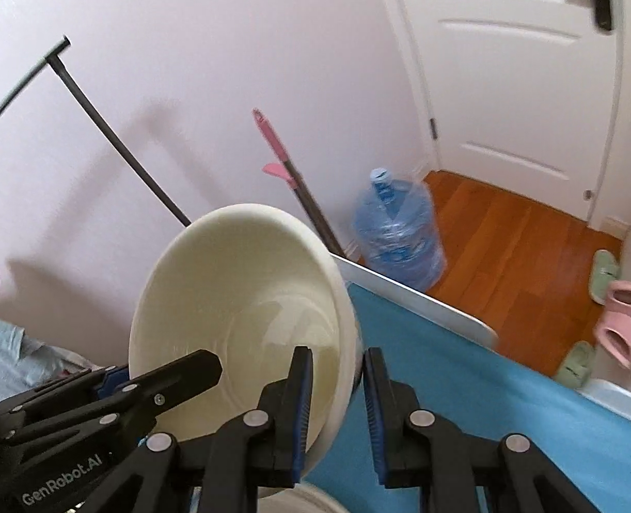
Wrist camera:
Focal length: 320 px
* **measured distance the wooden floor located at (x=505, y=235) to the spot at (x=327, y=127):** 73.7 centimeters
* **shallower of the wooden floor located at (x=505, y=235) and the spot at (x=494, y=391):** The spot at (x=494, y=391)
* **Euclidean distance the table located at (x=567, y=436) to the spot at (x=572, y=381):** 70.9 centimeters
